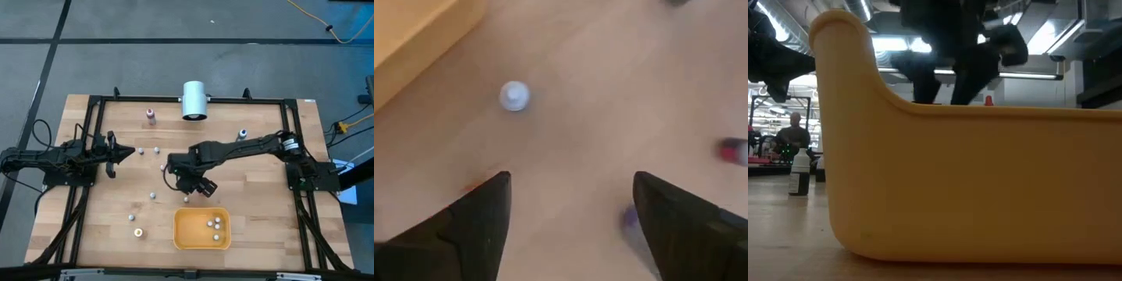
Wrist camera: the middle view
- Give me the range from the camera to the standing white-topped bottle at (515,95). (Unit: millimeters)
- 155 millimeters or so.
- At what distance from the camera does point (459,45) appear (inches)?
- Point (459,45) sits about 7.2 inches away.
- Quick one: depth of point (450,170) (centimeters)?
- Point (450,170) sits about 19.2 centimeters away.
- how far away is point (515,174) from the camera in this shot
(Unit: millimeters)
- Close to 199 millimeters.
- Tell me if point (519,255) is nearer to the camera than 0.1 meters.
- nope
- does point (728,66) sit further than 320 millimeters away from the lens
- nope
